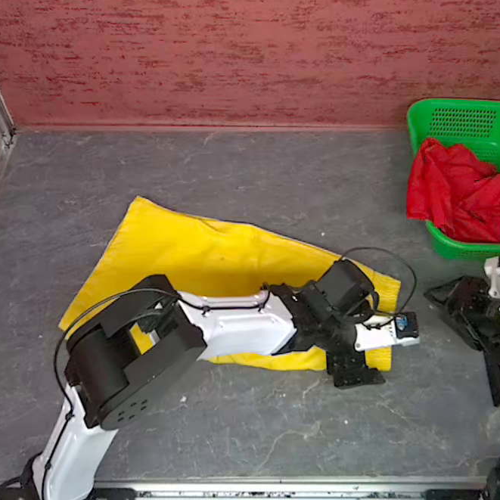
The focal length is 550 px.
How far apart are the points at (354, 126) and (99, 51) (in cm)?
58.7
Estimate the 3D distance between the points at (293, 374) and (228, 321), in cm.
37.8
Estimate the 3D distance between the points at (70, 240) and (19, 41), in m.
0.413
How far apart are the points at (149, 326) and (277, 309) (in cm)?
16.7
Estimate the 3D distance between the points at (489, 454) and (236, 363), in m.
0.397
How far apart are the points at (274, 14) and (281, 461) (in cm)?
76.6
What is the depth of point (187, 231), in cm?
105.3
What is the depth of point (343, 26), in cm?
105.9
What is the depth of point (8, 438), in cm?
82.3
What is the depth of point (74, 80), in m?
1.171
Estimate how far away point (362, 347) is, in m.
0.785
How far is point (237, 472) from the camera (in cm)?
79.5
